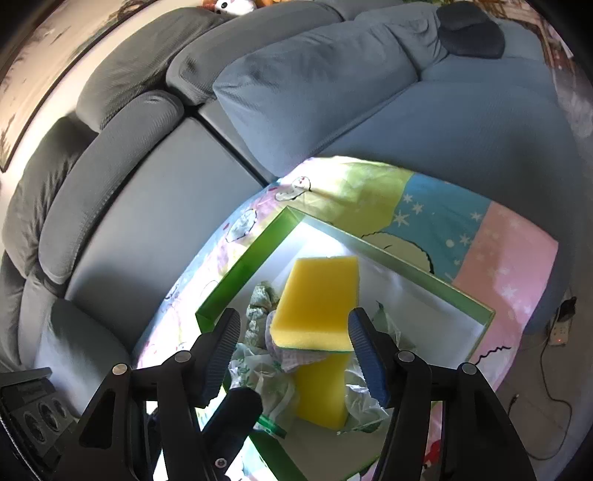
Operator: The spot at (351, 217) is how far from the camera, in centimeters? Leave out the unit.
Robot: 35
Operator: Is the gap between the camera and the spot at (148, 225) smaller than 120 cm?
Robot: Yes.
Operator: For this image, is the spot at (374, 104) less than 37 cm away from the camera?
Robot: No.
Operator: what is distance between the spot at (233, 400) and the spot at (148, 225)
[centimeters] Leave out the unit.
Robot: 65
